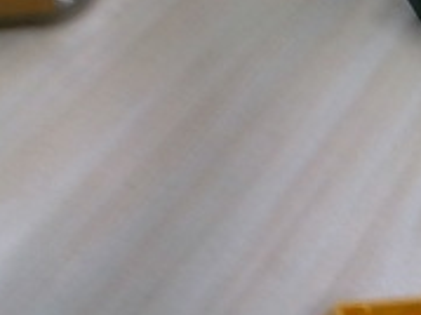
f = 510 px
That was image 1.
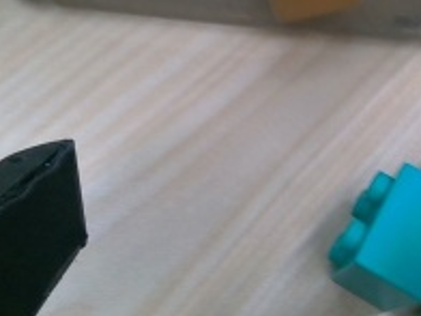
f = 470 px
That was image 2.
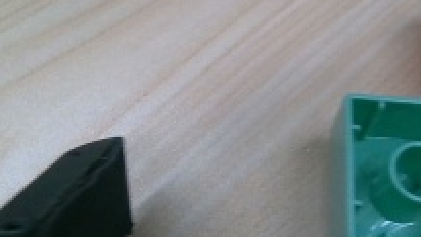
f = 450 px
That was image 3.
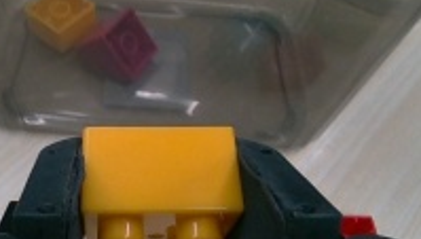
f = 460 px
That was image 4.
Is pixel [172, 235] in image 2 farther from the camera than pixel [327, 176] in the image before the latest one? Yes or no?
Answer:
Yes
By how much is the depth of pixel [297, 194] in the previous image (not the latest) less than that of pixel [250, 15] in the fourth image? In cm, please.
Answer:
7.7 cm
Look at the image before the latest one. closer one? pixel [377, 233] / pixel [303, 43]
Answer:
Pixel [377, 233]
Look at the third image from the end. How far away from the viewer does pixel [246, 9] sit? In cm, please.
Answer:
16.8 cm
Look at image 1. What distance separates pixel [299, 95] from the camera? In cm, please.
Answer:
19.2 cm
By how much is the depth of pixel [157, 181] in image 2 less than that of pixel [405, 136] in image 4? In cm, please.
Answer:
13.7 cm
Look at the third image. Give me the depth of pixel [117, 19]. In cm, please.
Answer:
13.4 cm
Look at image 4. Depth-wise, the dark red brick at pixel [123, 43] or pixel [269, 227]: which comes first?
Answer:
Pixel [269, 227]
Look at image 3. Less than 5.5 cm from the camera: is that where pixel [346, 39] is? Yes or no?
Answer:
No
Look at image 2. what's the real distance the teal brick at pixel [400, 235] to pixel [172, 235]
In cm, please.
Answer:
6.9 cm
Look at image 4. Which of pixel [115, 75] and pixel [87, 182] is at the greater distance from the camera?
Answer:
Pixel [115, 75]
